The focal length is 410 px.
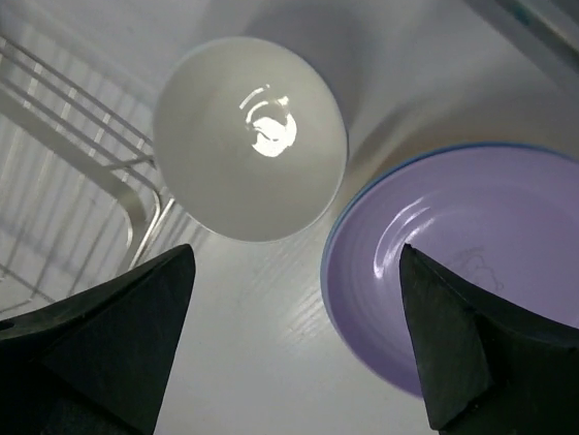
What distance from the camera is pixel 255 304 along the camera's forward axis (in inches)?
13.85

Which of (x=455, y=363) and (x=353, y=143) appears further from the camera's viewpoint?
(x=353, y=143)

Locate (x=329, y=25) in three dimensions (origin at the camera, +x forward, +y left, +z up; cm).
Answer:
(25.0, -2.5, 12.1)

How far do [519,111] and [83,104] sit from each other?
12.21 inches

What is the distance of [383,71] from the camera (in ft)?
0.83

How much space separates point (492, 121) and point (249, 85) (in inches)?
6.35

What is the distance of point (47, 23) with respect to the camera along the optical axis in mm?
295

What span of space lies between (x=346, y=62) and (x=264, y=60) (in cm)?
5.2

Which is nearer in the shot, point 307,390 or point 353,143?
point 353,143

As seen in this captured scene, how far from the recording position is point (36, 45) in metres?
0.30

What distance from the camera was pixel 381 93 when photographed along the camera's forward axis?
25.9 centimetres

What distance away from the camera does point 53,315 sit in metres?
0.09

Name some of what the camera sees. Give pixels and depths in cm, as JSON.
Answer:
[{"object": "bowl", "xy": [249, 135], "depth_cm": 29.1}, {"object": "lavender plate", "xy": [487, 240], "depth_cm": 25.4}]

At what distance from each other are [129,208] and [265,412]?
282mm

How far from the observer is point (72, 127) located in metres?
0.32

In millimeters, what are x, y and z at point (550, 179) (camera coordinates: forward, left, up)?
(214, -143, 21)

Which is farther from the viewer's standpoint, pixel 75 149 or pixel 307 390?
pixel 307 390

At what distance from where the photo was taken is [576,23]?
0.733 ft
